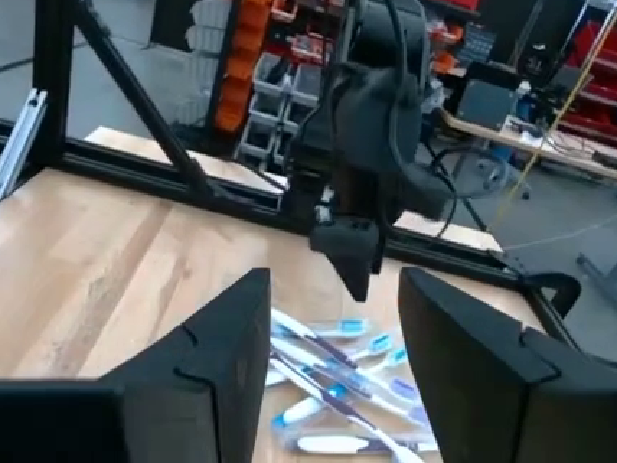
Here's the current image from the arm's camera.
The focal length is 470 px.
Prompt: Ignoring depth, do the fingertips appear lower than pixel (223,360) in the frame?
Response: No.

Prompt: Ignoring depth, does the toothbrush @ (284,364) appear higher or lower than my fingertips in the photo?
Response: Lower.

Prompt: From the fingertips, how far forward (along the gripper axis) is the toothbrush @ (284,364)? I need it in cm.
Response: 26.3 cm.

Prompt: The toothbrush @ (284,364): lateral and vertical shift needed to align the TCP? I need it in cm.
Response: 1.6 cm left, then 24.0 cm down.

